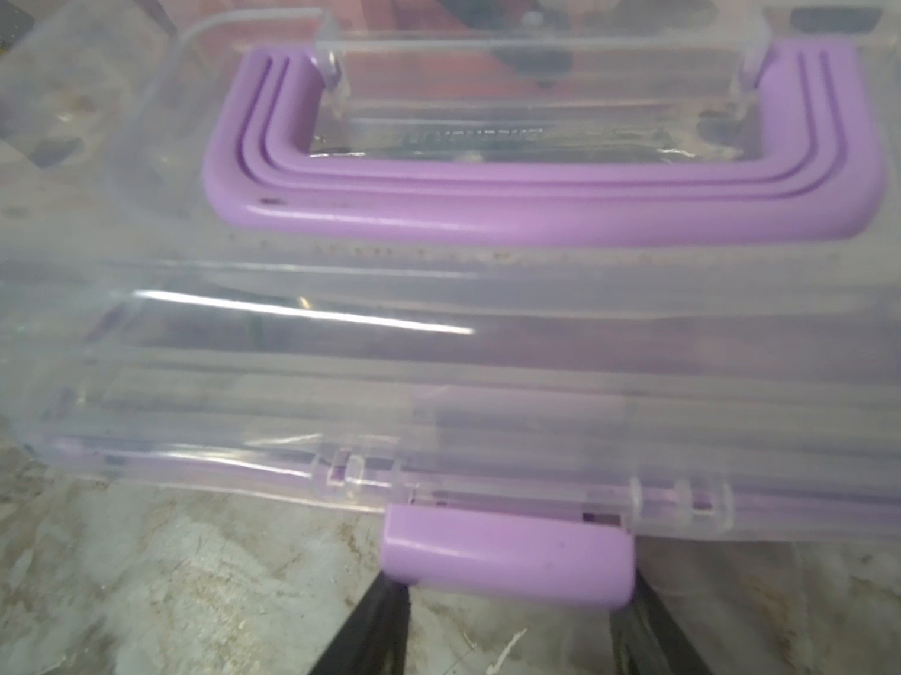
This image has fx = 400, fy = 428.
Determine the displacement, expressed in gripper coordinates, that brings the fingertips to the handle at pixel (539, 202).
right by 0.5 centimeters / up by 7.8 centimeters / forward by 1.4 centimeters

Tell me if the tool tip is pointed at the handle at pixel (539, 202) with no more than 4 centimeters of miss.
nope

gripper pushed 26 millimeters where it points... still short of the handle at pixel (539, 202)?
nope

